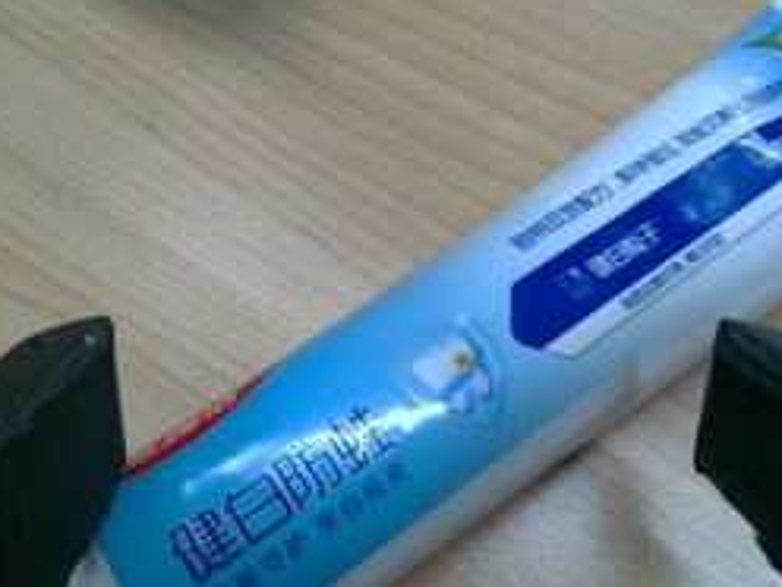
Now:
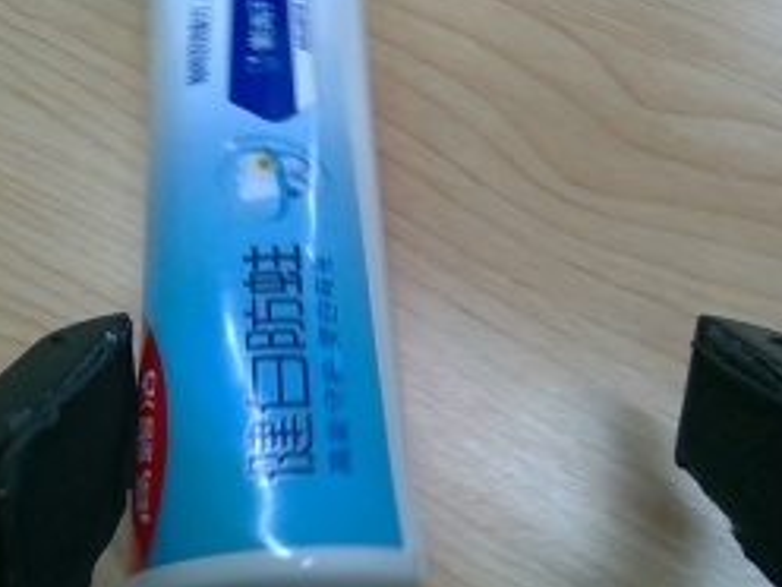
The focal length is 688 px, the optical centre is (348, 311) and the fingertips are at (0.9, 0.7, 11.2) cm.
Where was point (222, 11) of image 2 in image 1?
[601, 217]
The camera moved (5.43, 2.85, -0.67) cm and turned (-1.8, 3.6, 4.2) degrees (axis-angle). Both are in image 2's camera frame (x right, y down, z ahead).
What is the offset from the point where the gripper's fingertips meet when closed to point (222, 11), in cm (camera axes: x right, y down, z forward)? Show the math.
Match in image 1: (601, 217)
Lens distortion: small
With the camera's turn undone = (601, 217) rotated by (1.8, -3.6, -4.2) degrees = (546, 181)
Shift in x = 546 - 222 = 324 px
Pixels from centre = 546 - 348 = 198 px
Depth = (focal length * move right - pixels from centre * move ahead) / shift = (688 * 5.43 - 198 * (-0.67)) / 324 = (3735.84 - (-132.66)) / 324 = 3868.5 / 324 = 11.9 cm
Right of the camera = (x - centre x) * depth / focal length = (222 - 348) * 11.9 / 688 = -2.2 cm
Down from the camera = (y - centre y) * depth / focal length = (11 - 311) * 11.9 / 688 = -5.2 cm
Offset = (right, down, depth) - fingertips = (-2.2, -5.2, 11.9) - (0.9, 0.7, 11.2) = (-3.1, -5.9, 0.7) cm
Between the fingers? no
